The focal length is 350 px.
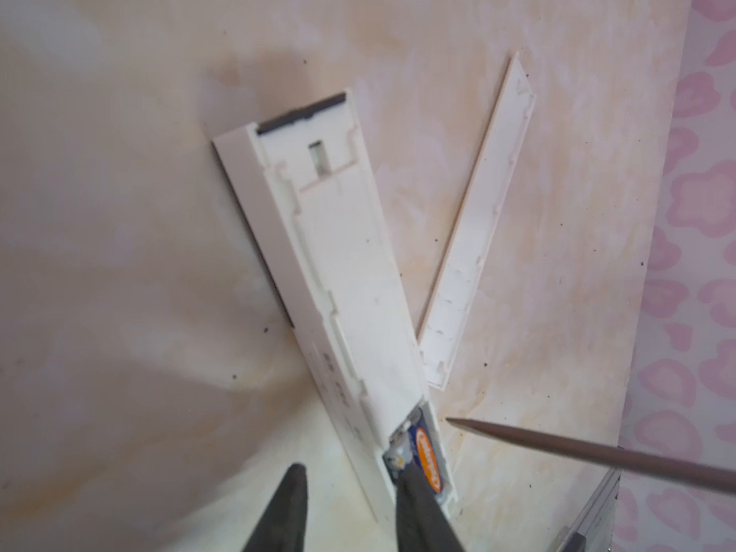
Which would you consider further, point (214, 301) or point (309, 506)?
point (309, 506)

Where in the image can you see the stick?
(650, 460)

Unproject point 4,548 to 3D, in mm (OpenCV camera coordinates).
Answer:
(-72, 50, 64)

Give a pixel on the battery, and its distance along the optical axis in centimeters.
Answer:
[429, 460], 12.6 centimeters

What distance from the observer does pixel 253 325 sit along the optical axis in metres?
0.096

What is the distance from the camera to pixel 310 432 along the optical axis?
0.376ft

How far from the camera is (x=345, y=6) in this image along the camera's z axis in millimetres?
105

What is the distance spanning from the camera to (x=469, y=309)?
0.581ft

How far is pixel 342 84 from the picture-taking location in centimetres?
10.8

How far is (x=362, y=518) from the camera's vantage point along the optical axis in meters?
0.139

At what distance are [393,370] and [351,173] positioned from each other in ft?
0.177

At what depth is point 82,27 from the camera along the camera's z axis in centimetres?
6.5

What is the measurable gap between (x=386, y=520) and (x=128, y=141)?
0.142 meters

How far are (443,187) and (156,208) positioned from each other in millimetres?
109

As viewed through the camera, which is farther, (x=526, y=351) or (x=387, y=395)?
(x=526, y=351)

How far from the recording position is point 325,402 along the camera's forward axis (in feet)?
0.380

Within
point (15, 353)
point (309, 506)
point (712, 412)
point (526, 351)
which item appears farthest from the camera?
point (712, 412)

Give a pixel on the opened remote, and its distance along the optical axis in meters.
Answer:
(335, 254), 0.085 meters

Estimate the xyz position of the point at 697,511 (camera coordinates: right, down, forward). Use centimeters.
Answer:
(45.6, 30.5, 50.1)

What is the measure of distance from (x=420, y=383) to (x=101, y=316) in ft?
0.291
